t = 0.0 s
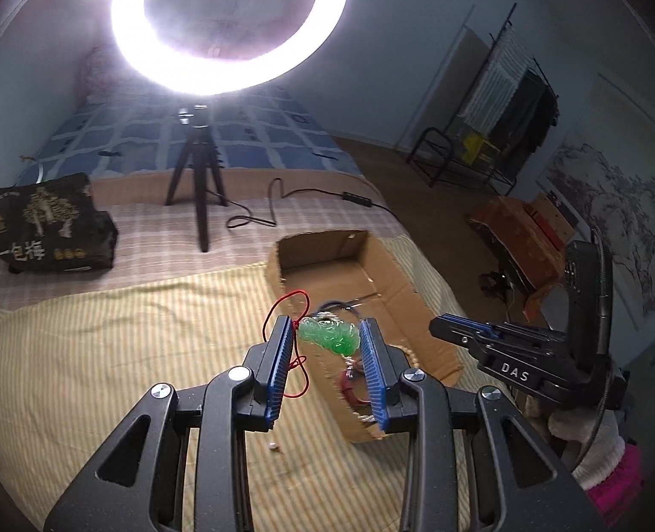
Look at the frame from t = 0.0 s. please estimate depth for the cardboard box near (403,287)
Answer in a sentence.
Relative to the camera, the cardboard box near (403,287) sits at a depth of 37 centimeters.
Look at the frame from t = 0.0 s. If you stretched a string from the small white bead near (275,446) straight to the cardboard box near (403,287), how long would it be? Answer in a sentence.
Between the small white bead near (275,446) and the cardboard box near (403,287), the distance is 27 centimeters.
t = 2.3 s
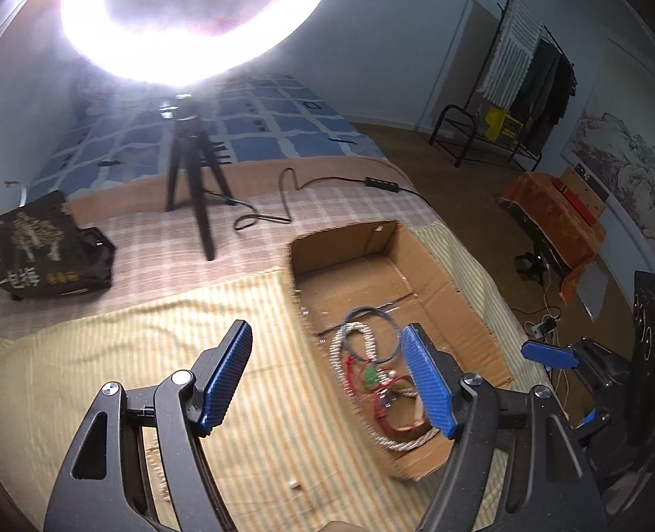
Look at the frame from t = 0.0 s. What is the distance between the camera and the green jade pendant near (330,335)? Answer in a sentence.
From the lens, the green jade pendant near (330,335) is about 12 centimeters away.
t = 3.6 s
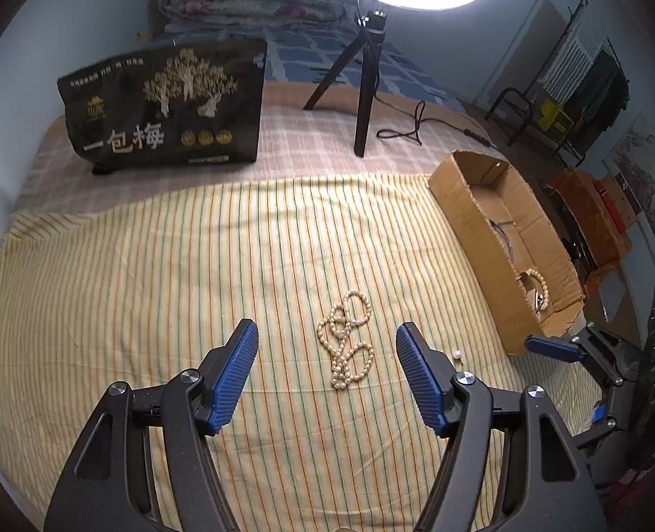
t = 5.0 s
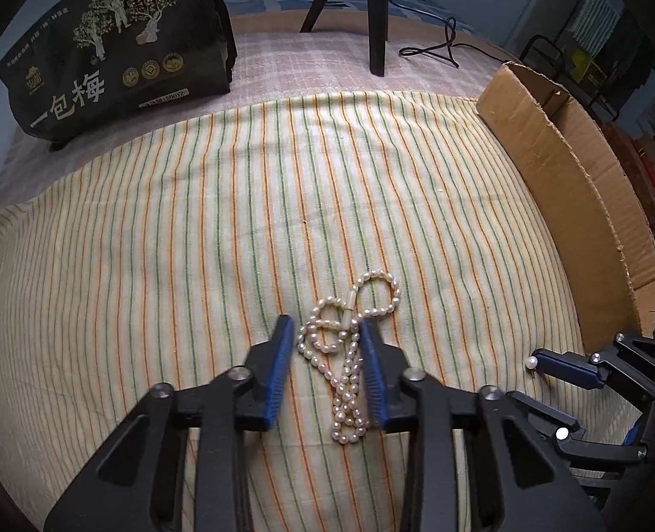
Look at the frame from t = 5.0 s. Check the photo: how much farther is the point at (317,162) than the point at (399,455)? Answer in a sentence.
Relative to the camera, the point at (317,162) is deeper than the point at (399,455) by 5 centimeters.
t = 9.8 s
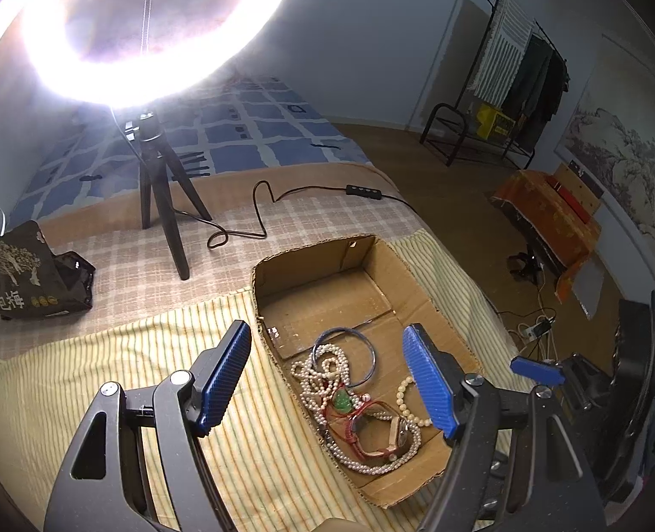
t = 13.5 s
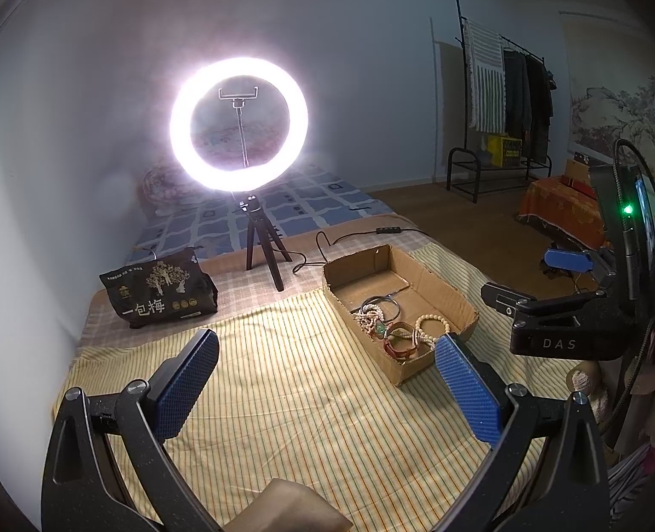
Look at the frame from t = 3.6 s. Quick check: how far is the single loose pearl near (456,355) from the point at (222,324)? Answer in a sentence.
The real-world distance between the single loose pearl near (456,355) and the point at (222,324) is approximately 22 centimeters.
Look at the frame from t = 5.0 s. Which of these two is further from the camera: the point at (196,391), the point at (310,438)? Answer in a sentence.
In terms of distance to the camera, between the point at (196,391) and the point at (310,438) the larger belongs to the point at (310,438).
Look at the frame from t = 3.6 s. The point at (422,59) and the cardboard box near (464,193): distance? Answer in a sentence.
The distance from the point at (422,59) to the cardboard box near (464,193) is 175 centimeters.
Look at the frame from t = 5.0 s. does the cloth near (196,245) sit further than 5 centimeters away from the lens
Yep.
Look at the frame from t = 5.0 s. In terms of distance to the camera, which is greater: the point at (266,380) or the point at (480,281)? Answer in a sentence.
Of the point at (266,380) and the point at (480,281), the more remote from the camera is the point at (480,281).
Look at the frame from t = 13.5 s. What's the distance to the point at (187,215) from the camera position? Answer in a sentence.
The distance from the camera to the point at (187,215) comes out to 106 centimeters.
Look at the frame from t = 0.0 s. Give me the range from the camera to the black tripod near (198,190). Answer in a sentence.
The estimated depth of the black tripod near (198,190) from the camera is 32 centimeters.
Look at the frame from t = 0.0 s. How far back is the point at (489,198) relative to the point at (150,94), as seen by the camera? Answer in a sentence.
From the viewpoint, the point at (489,198) is farther than the point at (150,94) by approximately 167 centimeters.
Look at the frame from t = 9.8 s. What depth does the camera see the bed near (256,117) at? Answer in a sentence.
The depth of the bed near (256,117) is 70 centimeters.
